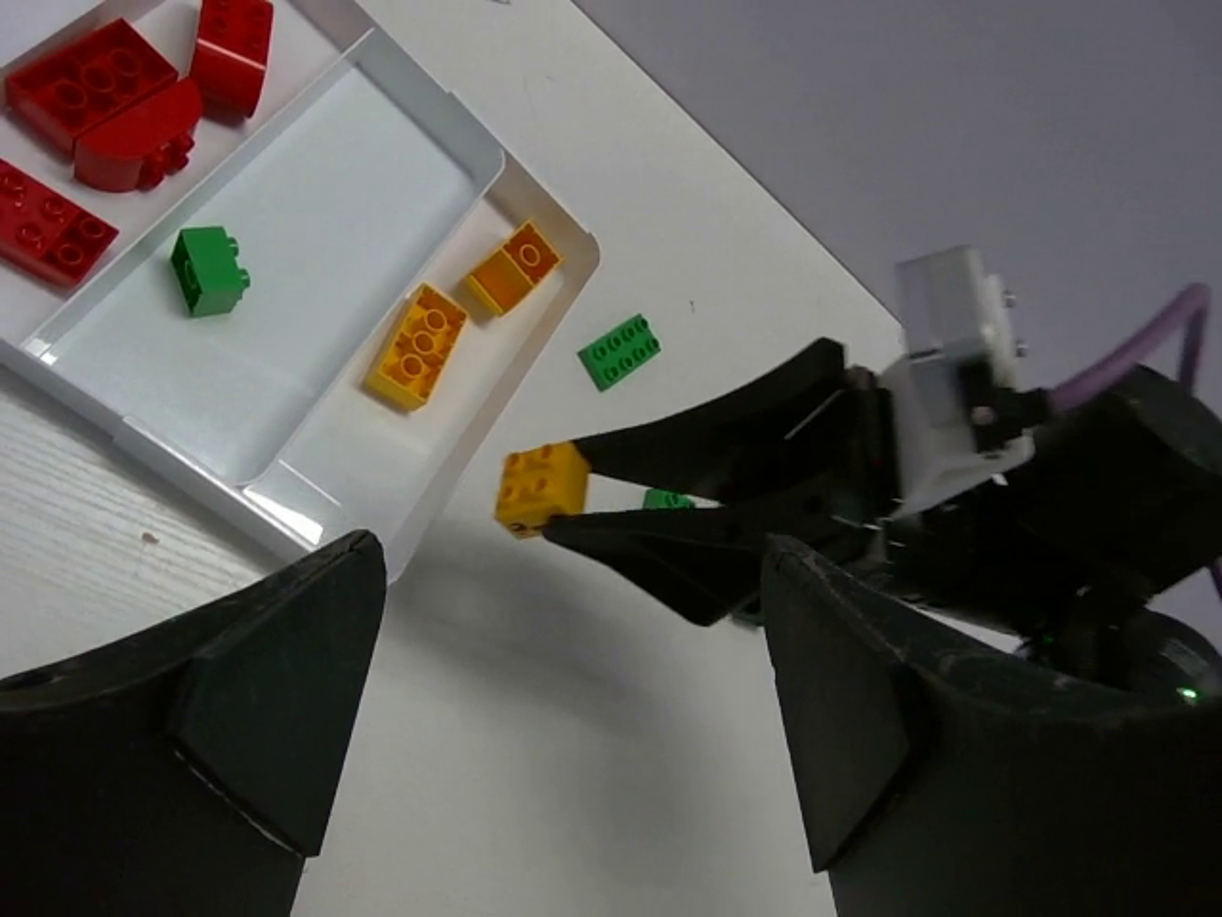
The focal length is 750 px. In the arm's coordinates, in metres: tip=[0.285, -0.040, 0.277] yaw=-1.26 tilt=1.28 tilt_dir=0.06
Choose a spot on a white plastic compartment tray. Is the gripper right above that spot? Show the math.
White plastic compartment tray: pixel (363, 190)
Spot straight below the gripper: (226, 633)
Error right in the image ≈ 0.036 m
Error up in the image ≈ 0.252 m
Image right, in the arm's axes = (cos(yaw), sin(yaw)) = (cos(-1.26), sin(-1.26)) = (0.306, -0.952)
Image up, in the arm's axes = (-sin(yaw), cos(yaw)) = (0.952, 0.306)
Move = error right × image right + error up × image up = 0.036 × (0.306, -0.952) + 0.252 × (0.952, 0.306) = (0.251, 0.043) m
Target = tip + move = (0.285, -0.040) + (0.251, 0.043) = (0.536, 0.003) m
Distance to move = √(0.251² + 0.043²) = 0.255 m
Lined up (within 0.02 m)? 0.255 ≥ 0.02, so no
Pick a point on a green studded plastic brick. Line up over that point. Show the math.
Green studded plastic brick: pixel (625, 344)
Spot straight below the gripper: (226, 633)
Error right in the image ≈ 0.227 m
Error up in the image ≈ 0.210 m
Image right, in the arm's axes = (cos(yaw), sin(yaw)) = (cos(-1.26), sin(-1.26)) = (0.306, -0.952)
Image up, in the arm's axes = (-sin(yaw), cos(yaw)) = (0.952, 0.306)
Move = error right × image right + error up × image up = 0.227 × (0.306, -0.952) + 0.210 × (0.952, 0.306) = (0.269, -0.152) m
Target = tip + move = (0.285, -0.040) + (0.269, -0.152) = (0.554, -0.192) m
Distance to move = √(0.269² + (-0.152)²) = 0.309 m
Already lined up (within 0.02 m)? 0.309 ≥ 0.02, so no
